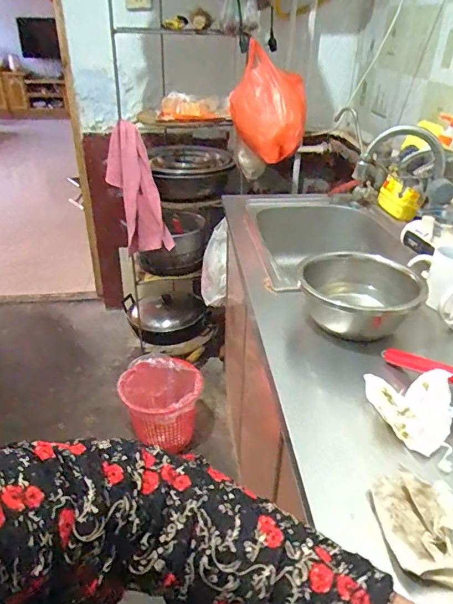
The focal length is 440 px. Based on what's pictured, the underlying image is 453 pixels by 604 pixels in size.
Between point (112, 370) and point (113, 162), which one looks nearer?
point (113, 162)

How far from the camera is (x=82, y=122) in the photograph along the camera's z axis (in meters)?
1.707

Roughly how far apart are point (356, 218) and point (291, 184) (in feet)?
2.234

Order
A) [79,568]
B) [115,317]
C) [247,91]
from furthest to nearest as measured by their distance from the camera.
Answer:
[115,317] → [247,91] → [79,568]

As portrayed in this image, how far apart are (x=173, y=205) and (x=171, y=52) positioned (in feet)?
1.912

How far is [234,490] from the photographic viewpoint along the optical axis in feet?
0.915

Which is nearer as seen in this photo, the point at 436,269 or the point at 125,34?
the point at 436,269

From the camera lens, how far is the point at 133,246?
152.2 centimetres

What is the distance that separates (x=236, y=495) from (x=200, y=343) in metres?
1.466

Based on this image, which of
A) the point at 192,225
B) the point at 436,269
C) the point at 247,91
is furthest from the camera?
the point at 192,225

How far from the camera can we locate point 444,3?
1158 millimetres

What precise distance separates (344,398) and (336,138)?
1386 mm

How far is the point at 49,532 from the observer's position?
0.749 ft

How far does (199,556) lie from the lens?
0.251 meters

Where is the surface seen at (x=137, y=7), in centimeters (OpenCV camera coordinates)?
(-32.4, -106.6, 161.0)

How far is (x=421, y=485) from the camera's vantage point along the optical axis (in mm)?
405

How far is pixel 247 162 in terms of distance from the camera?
1443mm

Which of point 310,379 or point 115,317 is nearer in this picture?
point 310,379

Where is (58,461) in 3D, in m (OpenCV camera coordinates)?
(-0.096, 0.091, 0.255)

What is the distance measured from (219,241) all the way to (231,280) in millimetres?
132

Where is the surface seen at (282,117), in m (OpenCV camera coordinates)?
(0.155, -0.507, 1.224)

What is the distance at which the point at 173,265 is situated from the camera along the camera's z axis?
1590 mm

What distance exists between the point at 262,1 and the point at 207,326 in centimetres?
108.4
